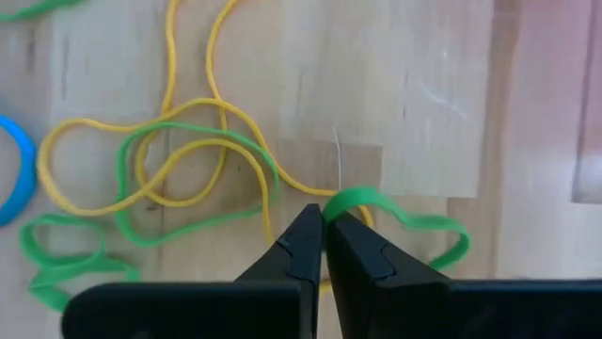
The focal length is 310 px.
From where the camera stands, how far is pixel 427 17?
12.6cm

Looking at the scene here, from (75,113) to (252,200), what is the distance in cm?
7.8

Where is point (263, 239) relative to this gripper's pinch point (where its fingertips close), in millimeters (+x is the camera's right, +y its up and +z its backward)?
(-26, -11, -18)

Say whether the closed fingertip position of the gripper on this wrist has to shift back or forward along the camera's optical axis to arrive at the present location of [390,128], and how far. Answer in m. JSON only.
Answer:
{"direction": "forward", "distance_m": 0.019}

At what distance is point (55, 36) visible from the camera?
0.118m

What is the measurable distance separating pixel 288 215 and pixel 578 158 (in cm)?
13.0

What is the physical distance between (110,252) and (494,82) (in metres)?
0.175

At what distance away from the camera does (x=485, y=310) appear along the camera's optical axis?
1.39 inches

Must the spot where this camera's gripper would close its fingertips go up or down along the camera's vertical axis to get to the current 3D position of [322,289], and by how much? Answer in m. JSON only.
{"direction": "down", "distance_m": 0.033}

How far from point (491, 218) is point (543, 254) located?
0.030 m

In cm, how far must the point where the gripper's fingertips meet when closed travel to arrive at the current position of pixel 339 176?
2.5

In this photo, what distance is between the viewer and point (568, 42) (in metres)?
0.130

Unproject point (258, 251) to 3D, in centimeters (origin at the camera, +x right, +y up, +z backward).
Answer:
(-1.8, -3.5, -12.7)

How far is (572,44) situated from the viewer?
131 mm

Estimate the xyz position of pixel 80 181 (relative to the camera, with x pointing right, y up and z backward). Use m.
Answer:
(-0.088, -0.005, -0.121)

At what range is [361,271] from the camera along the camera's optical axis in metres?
0.067

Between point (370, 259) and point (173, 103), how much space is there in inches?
3.82

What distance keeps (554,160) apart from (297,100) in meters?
0.116

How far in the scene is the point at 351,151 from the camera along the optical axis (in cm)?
12.8

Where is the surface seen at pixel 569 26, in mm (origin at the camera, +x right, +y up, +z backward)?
(115, 61, -130)

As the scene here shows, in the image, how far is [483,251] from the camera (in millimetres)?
134

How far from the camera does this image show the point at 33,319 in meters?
0.123
